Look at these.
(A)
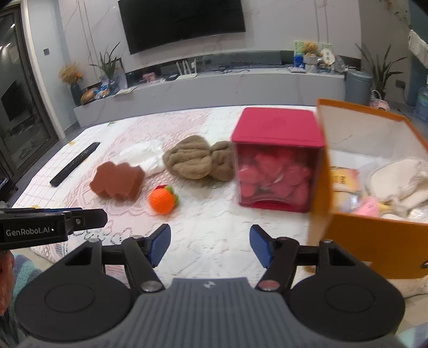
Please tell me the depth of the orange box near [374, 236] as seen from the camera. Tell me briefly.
Approximately 5.1 in.
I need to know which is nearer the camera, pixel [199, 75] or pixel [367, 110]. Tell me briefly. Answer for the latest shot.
Closer: pixel [367, 110]
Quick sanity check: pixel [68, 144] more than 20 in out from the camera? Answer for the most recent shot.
yes
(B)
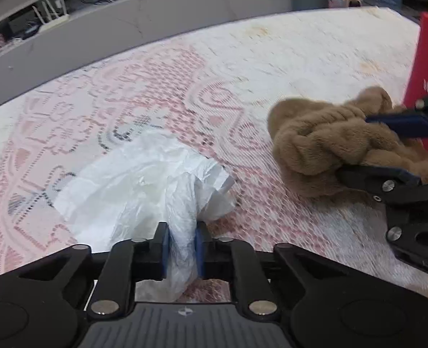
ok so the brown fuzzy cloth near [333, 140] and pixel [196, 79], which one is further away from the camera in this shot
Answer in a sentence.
Pixel [196, 79] is deeper.
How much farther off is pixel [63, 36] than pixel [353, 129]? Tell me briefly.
Roughly 40.1 in farther from the camera.
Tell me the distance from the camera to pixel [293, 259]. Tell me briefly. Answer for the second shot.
3.3 in from the camera.
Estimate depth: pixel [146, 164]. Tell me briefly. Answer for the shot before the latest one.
Approximately 15.5 in.
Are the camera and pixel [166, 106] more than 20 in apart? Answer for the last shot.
no
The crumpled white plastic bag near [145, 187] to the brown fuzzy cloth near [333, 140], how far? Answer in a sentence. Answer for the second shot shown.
I'd say 4.5 in.
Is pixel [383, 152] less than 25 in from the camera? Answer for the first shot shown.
yes
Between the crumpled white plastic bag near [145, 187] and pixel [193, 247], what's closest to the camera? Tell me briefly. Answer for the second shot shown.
Pixel [193, 247], I think.
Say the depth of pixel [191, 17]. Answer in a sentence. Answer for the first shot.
The camera is 52.2 in from pixel [191, 17].
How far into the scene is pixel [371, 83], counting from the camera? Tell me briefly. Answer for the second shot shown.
Somewhere near 10.6 in.
